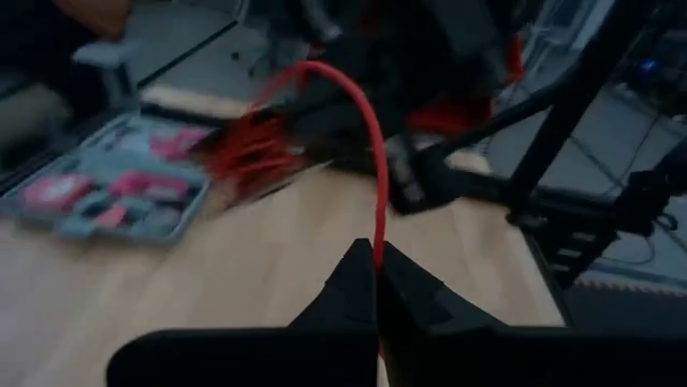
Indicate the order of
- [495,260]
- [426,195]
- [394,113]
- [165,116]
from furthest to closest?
[165,116], [495,260], [426,195], [394,113]

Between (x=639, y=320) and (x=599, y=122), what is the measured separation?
9.066 ft

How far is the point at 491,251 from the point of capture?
0.544 m

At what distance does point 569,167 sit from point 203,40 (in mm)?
3342

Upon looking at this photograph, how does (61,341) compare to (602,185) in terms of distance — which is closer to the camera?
(61,341)

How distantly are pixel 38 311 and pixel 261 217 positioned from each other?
256 millimetres

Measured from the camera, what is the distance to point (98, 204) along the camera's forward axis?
43.2 centimetres

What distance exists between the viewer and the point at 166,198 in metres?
0.462

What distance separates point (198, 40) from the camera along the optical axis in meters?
3.134

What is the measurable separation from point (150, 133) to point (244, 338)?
0.634 metres

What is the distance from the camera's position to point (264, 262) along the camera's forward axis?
1.430ft

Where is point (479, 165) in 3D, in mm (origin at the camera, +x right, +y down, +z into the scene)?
(289, -68, 752)

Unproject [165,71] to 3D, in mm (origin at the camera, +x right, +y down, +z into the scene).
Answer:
(-1331, -923, 2548)

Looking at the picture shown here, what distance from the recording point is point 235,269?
420mm

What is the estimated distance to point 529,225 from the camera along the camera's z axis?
0.609 meters

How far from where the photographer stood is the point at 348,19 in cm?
23.2

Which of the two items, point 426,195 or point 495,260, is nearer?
point 426,195
